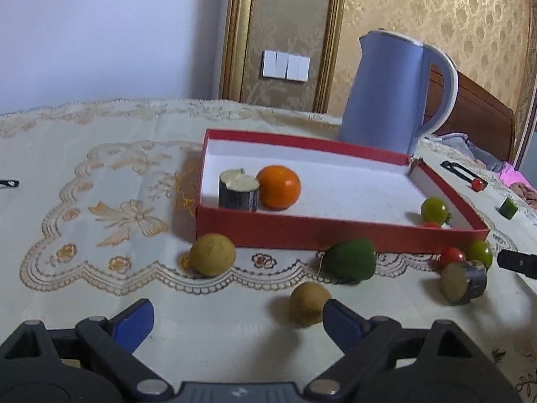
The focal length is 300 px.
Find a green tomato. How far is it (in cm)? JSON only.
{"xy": [435, 209], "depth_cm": 26.9}
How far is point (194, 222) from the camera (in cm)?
24.2
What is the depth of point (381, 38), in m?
0.372
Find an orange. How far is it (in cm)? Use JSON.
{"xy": [280, 187], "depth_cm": 25.5}
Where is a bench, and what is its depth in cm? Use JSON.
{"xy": [98, 298], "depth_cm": 16.5}
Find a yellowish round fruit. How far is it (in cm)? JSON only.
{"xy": [213, 254], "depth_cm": 18.5}
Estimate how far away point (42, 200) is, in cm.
24.5
